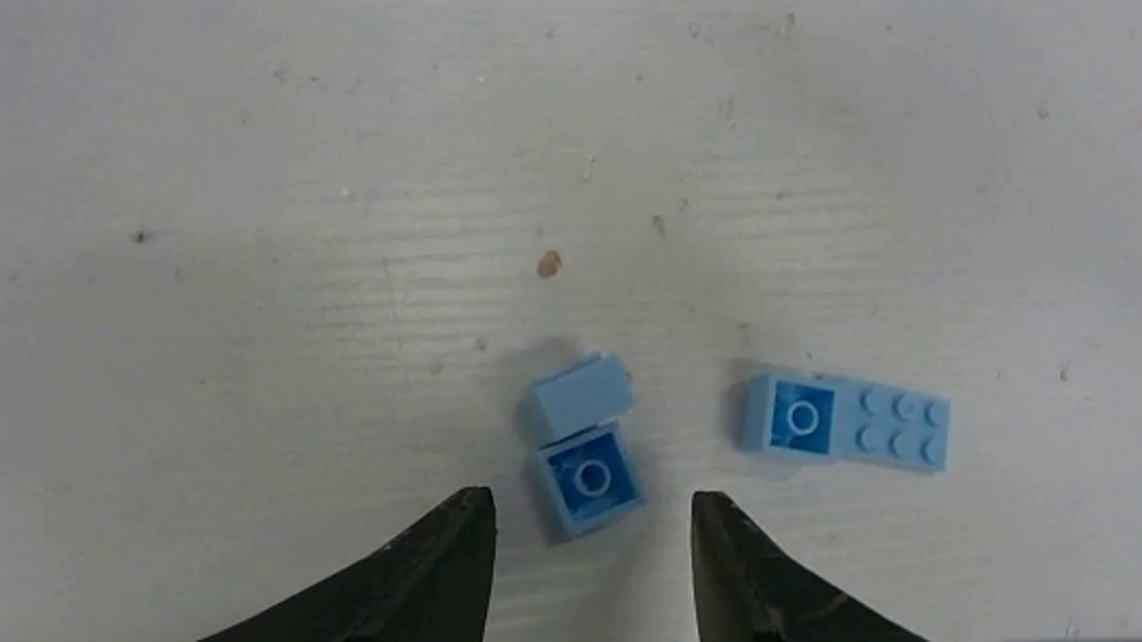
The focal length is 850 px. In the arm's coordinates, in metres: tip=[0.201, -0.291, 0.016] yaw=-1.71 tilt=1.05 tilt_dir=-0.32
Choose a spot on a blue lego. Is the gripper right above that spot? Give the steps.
Blue lego: pixel (585, 479)
Going straight down, the gripper lands at: (599, 509)
Error right in the picture ≈ -0.003 m
Error up in the picture ≈ 0.005 m
Picture right, in the arm's axes = (cos(yaw), sin(yaw)) = (cos(-1.71), sin(-1.71)) = (-0.139, -0.990)
Picture up, in the arm's axes = (-sin(yaw), cos(yaw)) = (0.990, -0.139)
Move = error right · picture right + error up · picture up = -0.003 · (-0.139, -0.990) + 0.005 · (0.990, -0.139) = (0.005, 0.002) m
Goal = tip + move = (0.201, -0.291) + (0.005, 0.002) = (0.206, -0.289) m
Length of the move = √(0.005² + 0.002²) = 0.005 m
Lined up (within 0.02 m)? 0.005 < 0.02, so yes
